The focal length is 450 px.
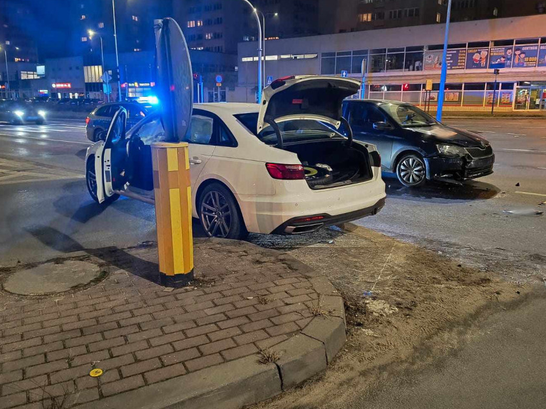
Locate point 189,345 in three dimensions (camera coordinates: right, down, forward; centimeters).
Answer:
(-59, 100, 318)

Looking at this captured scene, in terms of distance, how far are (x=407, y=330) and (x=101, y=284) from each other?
2808mm

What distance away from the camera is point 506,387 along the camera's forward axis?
3026mm

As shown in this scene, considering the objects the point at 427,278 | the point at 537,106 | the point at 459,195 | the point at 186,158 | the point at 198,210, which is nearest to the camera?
the point at 186,158

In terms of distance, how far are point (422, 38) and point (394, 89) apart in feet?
20.8

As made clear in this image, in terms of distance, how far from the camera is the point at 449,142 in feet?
29.3

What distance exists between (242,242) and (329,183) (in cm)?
133

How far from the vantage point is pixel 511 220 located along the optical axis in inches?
277

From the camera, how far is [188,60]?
4.06m

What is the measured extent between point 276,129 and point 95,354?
10.2 ft

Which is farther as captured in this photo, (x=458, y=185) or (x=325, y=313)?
(x=458, y=185)

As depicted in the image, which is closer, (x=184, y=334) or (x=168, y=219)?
(x=184, y=334)

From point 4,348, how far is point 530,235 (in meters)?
6.33

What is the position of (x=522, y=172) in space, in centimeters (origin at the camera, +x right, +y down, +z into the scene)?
(614, -78, 1113)

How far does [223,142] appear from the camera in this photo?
5.64 meters

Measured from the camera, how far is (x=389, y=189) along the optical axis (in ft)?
30.7

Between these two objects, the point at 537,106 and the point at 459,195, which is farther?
the point at 537,106

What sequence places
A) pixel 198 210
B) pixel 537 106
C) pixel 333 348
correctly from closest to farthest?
1. pixel 333 348
2. pixel 198 210
3. pixel 537 106

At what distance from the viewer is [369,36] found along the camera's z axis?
5507 cm

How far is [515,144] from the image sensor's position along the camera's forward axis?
1757cm

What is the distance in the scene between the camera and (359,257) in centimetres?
542

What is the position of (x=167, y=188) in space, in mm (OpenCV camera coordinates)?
(-945, -143, 3969)

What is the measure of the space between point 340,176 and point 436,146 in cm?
377
